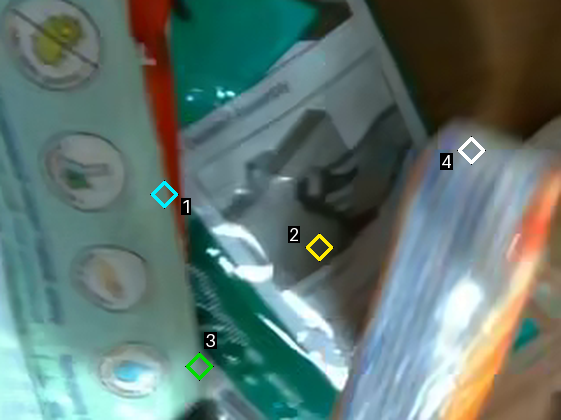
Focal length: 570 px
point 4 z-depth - 11.3 centimetres.
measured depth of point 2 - 14.6 centimetres.
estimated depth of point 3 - 11.8 centimetres.
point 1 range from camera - 10.3 centimetres.
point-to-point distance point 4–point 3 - 7.1 centimetres.
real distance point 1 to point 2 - 5.3 centimetres.
